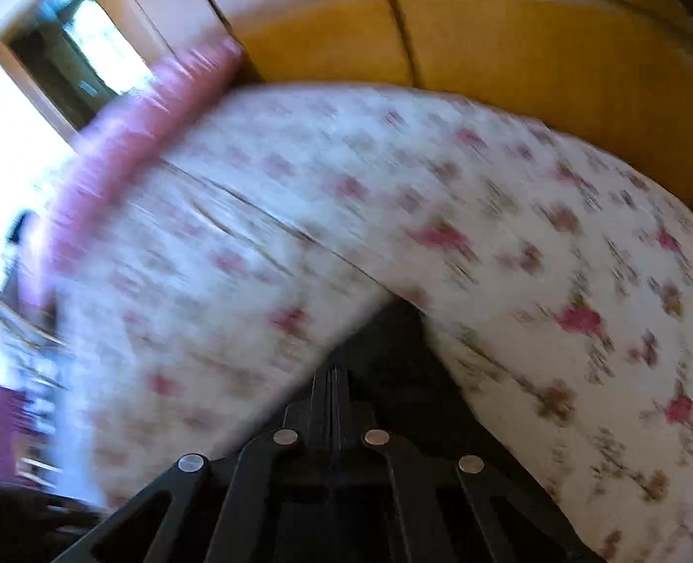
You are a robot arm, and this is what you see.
Is the spot at (x=572, y=340) nearer the camera than the spot at (x=450, y=452), or is it the reverse? Return JSON. Answer: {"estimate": "spot at (x=450, y=452)"}
does the camera sit more than 17 centimeters from the spot at (x=381, y=467)
Return JSON. Answer: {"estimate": false}
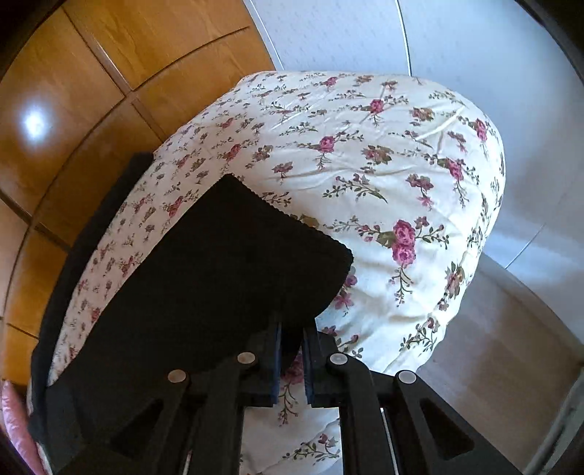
Is the spot at (x=294, y=335) nearer the camera than the spot at (x=329, y=358), or is it the reverse? Return JSON. Answer: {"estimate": "spot at (x=329, y=358)"}
does the camera sit more than 20 centimeters from the spot at (x=312, y=306)
Return JSON. Answer: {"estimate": false}
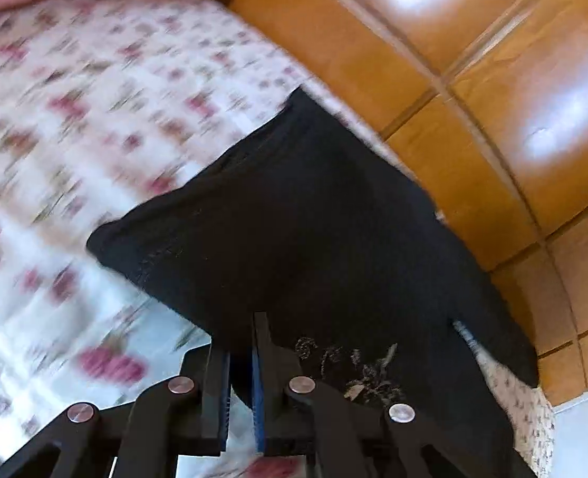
Is the spot at (x=258, y=31) nearer the camera than the spot at (x=55, y=80), or is it the reverse? Return JSON. Answer: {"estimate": "spot at (x=55, y=80)"}
does the camera sit more than 21 centimeters from the spot at (x=375, y=35)
Return JSON. Answer: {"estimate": true}
